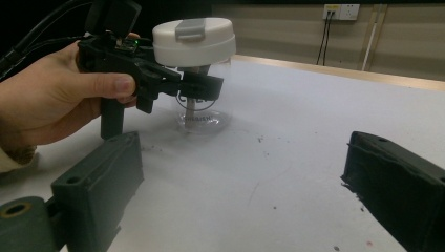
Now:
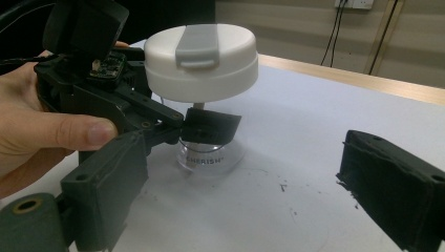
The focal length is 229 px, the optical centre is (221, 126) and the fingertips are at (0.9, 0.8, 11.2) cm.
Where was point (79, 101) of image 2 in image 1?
[108, 63]
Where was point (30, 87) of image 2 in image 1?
[72, 61]
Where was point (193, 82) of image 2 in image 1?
[187, 50]
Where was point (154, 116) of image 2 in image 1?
[160, 73]
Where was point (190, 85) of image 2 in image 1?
[185, 53]
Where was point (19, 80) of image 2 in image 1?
[64, 55]
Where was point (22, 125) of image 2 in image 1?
[71, 80]
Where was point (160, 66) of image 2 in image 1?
[164, 41]
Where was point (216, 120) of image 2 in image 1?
[204, 80]
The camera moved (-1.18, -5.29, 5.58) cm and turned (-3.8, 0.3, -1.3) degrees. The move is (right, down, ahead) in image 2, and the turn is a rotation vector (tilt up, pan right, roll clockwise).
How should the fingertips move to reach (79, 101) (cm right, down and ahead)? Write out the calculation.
Match in image 1: (108, 63)
Lens distortion: small
Without the rotation = (108, 63) rotated by (3.8, -0.3, 1.3) degrees = (106, 43)
Shift in y = 43 - 101 = -58 px
Pixels from centre = 43 - 126 = -83 px
Depth = (focal length * move down - pixels from centre * move ahead) / shift = (229 * (-5.29) - (-83) * 5.58) / (-58) = (-1211.41 - (-463.14)) / (-58) = -748.27 / (-58) = 12.9 cm
Right of the camera = (x - centre x) * depth / focal length = (79 - 221) * 12.9 / 229 = -8.0 cm
Down from the camera = (y - centre y) * depth / focal length = (101 - 126) * 12.9 / 229 = -1.4 cm
From the fingertips = (right, down, depth) - fingertips = (-8.0, -1.4, 12.9) - (0.9, 0.8, 11.2) = (-8.9, -2.2, 1.7) cm
Between the fingers? no
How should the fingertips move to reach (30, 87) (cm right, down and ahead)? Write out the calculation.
Match in image 1: (72, 61)
Lens distortion: small
Without the rotation = (72, 61) rotated by (3.8, -0.3, 1.3) degrees = (69, 40)
Shift in y = 40 - 87 = -47 px
Pixels from centre = 40 - 126 = -86 px
Depth = (focal length * move down - pixels from centre * move ahead) / shift = (229 * (-5.29) - (-86) * 5.58) / (-47) = (-1211.41 - (-479.88)) / (-47) = -731.53 / (-47) = 15.6 cm
Right of the camera ~ -13.2 cm
Down from the camera ~ -2.7 cm
From the fingertips = (right, down, depth) - fingertips = (-13.2, -2.7, 15.6) - (0.9, 0.8, 11.2) = (-14.1, -3.5, 4.4) cm
Between the fingers? no
